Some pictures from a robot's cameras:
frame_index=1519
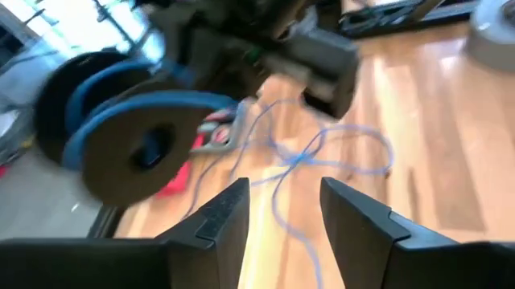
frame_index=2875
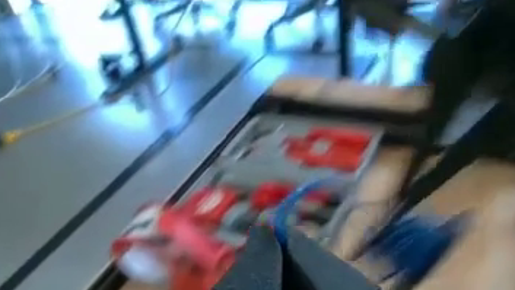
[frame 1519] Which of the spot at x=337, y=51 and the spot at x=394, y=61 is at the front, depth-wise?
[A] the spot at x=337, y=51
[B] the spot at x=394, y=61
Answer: [A]
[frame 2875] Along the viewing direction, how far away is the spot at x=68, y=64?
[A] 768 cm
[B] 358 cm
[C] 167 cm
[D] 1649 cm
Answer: [B]
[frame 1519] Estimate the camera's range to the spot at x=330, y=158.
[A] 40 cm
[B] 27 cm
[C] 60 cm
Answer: [A]
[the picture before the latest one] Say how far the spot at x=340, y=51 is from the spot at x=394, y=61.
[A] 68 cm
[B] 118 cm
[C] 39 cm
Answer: [C]
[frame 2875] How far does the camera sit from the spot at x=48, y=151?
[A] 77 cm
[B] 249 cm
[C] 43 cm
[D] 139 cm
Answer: [B]
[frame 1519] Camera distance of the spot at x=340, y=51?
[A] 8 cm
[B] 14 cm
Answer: [B]
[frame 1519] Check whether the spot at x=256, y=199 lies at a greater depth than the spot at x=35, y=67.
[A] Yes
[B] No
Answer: [B]
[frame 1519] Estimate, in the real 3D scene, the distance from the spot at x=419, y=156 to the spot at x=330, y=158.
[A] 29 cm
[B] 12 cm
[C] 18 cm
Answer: [B]
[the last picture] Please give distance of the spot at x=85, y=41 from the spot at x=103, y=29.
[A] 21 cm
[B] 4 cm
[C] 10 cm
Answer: [A]
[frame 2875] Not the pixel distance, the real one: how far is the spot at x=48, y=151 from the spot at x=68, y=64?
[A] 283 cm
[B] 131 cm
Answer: [B]
